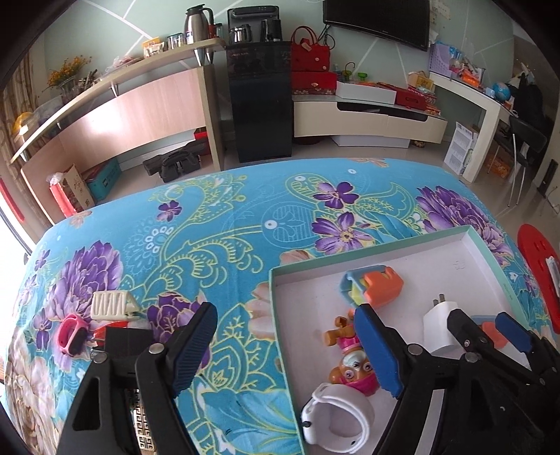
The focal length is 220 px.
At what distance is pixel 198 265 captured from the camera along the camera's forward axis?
0.769 ft

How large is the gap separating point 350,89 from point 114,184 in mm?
1737

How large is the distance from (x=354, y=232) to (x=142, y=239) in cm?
28.7

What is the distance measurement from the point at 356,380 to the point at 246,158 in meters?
1.246

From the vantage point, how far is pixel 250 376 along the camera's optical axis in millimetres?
161

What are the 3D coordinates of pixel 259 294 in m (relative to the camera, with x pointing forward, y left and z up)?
(0.212, 0.025, -0.047)

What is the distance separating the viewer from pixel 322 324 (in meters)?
0.188

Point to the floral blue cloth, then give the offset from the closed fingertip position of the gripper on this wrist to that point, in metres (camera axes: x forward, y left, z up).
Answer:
[210, 217], offset (0.145, 0.099, 0.074)

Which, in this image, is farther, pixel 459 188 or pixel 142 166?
pixel 142 166

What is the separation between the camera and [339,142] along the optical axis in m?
1.303

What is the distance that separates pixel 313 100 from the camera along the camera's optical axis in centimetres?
100.2

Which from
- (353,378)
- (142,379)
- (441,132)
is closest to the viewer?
(142,379)

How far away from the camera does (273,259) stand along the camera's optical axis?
23.8 centimetres

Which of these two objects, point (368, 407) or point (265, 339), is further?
point (265, 339)

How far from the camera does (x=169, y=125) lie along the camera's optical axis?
1035 mm

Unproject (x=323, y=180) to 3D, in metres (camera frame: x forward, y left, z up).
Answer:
(0.318, -0.060, 0.103)

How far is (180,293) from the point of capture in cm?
21.3

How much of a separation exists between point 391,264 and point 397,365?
0.181 meters
